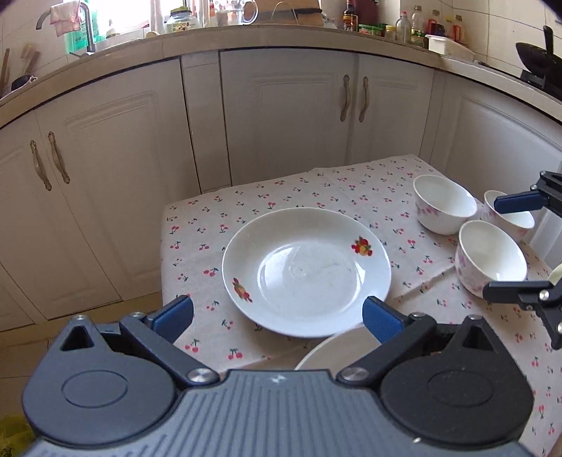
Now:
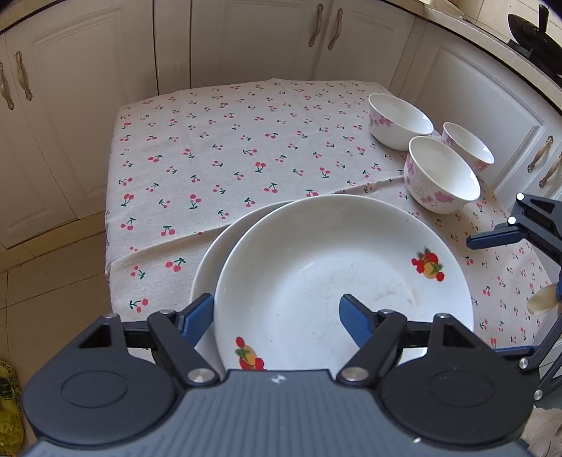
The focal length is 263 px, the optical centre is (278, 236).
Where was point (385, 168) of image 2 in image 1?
[436, 259]
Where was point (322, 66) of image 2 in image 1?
[356, 140]
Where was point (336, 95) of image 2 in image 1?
[378, 178]
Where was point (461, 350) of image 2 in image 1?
on the gripper
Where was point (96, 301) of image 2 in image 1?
hidden
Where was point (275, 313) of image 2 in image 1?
hidden
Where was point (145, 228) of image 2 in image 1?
[211, 351]
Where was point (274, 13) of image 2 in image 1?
[304, 92]
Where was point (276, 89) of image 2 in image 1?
[320, 181]
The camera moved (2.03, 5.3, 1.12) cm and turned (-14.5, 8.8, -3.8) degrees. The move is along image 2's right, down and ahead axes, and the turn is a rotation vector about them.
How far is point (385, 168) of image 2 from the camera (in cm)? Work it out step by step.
In image 1: (436, 259)
Lens distortion: too large to triangulate
Estimated depth: about 32.6 cm
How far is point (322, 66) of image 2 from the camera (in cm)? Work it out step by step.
In image 1: (356, 140)
Lens distortion: too large to triangulate
Estimated depth: about 68.9 cm
